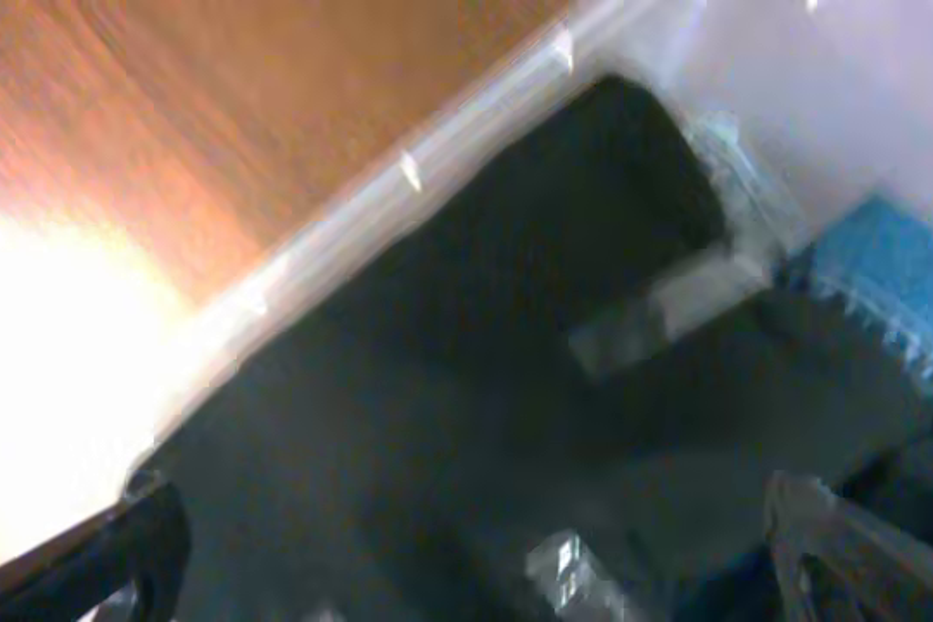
In this picture, the blue garment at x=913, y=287 is left of the gripper or right? Tell me briefly.
=> Right, no doubt.
In the approach direction, what's the distance between the fingertips and the blue garment in m? Tell me briefly.
=> Approximately 0.080 meters.
